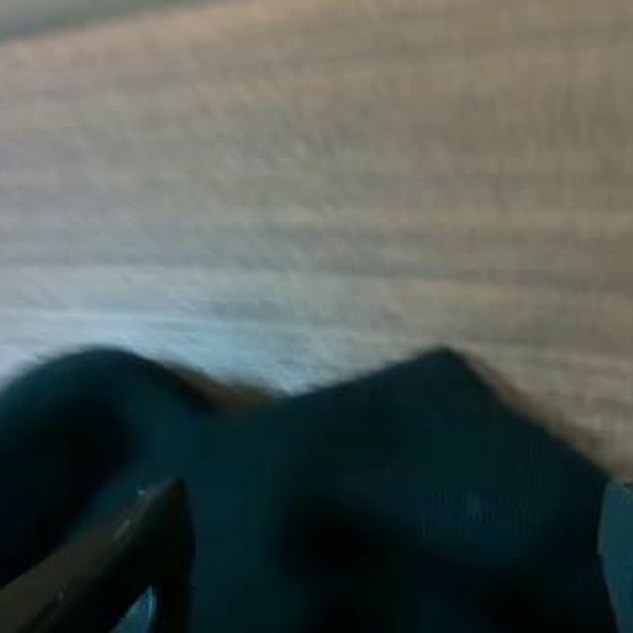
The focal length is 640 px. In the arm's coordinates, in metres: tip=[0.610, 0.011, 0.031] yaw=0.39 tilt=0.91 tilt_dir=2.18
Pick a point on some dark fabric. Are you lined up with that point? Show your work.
Dark fabric: at (398, 511)
Spot straight below the gripper: (452, 526)
Offset right in the picture ≈ -0.011 m
Offset up in the picture ≈ 0.002 m
Picture right, in the arm's axes = (cos(yaw), sin(yaw)) = (cos(0.39), sin(0.39)) = (0.925, 0.380)
Picture up, in the arm's axes = (-sin(yaw), cos(yaw)) = (-0.380, 0.925)
Move = offset right × picture right + offset up × picture up = -0.011 × (0.925, 0.380) + 0.002 × (-0.380, 0.925) = (-0.011, -0.002) m
New position = tip + move = (0.610, 0.011) + (-0.011, -0.002) = (0.599, 0.009) m
Distance to move = √((-0.011)² + (-0.002)²) = 0.011 m
Lined up (within 0.02 m)? 0.011 < 0.02, so yes
